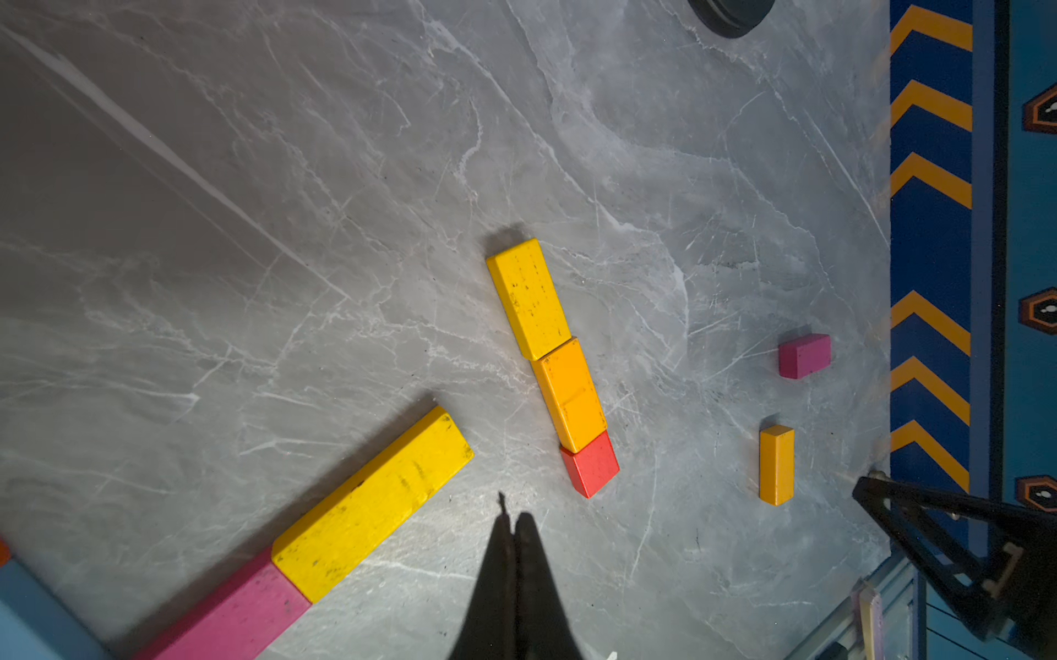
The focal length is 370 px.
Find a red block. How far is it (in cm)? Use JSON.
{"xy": [592, 461], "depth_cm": 23.2}
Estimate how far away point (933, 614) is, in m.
0.52
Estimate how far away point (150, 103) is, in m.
0.14
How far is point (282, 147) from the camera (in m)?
0.16
